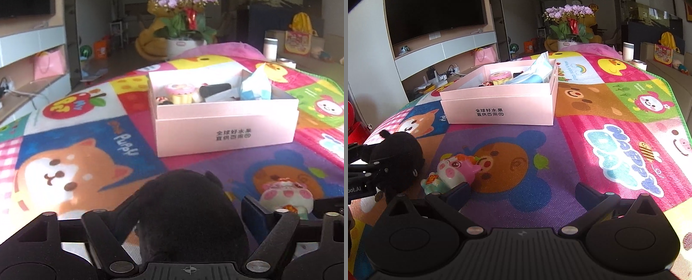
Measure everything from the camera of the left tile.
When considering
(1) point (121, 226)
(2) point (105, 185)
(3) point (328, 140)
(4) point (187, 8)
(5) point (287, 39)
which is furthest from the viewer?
(5) point (287, 39)

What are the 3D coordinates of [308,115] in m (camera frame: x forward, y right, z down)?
(0.466, 0.313, -0.057)

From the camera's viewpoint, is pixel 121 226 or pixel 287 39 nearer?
pixel 121 226

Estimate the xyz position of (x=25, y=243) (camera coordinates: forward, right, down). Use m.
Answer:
(0.065, -0.053, 0.036)

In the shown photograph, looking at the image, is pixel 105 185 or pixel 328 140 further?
pixel 328 140

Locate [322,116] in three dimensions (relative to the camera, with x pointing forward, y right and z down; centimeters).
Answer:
(46.9, 35.9, -5.8)

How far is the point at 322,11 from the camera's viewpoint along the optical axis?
6.493 feet

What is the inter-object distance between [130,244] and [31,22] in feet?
7.23

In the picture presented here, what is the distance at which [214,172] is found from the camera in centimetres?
26.2

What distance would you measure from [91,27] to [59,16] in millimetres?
1998

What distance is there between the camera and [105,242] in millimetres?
74

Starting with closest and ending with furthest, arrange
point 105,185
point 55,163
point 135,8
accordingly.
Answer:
point 105,185 < point 55,163 < point 135,8

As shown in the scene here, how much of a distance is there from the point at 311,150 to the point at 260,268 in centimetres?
29.3

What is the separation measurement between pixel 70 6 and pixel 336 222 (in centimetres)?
291.1

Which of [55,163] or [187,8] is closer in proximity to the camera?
[55,163]

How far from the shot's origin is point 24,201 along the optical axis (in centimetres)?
22.0

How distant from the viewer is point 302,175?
9.73 inches

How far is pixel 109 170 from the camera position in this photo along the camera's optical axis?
0.898 ft

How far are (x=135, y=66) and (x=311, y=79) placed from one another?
2.83 m

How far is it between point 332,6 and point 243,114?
2.68m

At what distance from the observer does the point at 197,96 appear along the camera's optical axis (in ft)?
1.42

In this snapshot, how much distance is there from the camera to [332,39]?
174.2 centimetres

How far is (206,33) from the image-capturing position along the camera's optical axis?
1.25 metres
